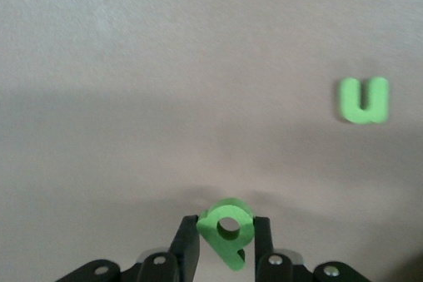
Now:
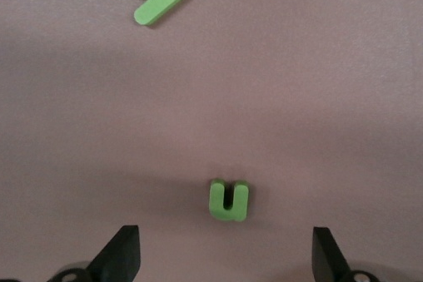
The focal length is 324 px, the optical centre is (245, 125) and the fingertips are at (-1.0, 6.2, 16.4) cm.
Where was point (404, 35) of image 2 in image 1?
out of view
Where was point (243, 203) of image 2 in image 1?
[382, 99]
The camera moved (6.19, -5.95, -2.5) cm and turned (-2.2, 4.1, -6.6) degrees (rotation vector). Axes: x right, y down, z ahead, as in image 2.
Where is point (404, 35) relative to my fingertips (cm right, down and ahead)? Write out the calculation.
Same point in image 1: out of view, so can't triangulate
Depth by eye ≈ 18.5 cm
Right of the camera = (x − centre x) × depth / focal length = (404 − 245) × 18.5 / 324 = 9.1 cm
Down from the camera = (y − centre y) × depth / focal length = (35 − 125) × 18.5 / 324 = -5.1 cm
Offset = (right, down, depth) − fingertips = (9.1, -5.1, 18.5) − (-1.0, 6.2, 16.4) = (10.1, -11.3, 2.1) cm
Between the fingers? no
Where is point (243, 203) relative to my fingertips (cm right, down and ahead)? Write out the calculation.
Same point in image 1: (382, 99)
Lens distortion: small
With the camera's turn undone = (382, 99) rotated by (2.2, -4.1, 6.6) degrees = (359, 102)
Disparity in x = 359 − 243 = 116 px
Pixels from centre = 359 − 245 = 114 px
Depth = (focal length × move right − pixels from centre × move ahead) / disparity = (324 × 6.19 − 114 × (-2.5)) / 116 = (2005.56 − (-285)) / 116 = 2290.56 / 116 = 19.7 cm
Right of the camera = (x − centre x) × depth / focal length = (243 − 245) × 19.7 / 324 = -0.1 cm
Down from the camera = (y − centre y) × depth / focal length = (203 − 125) × 19.7 / 324 = 4.7 cm
Offset = (right, down, depth) − fingertips = (-0.1, 4.7, 19.7) − (-1.0, 6.2, 16.4) = (0.9, -1.5, 3.3) cm
Between the fingers? no
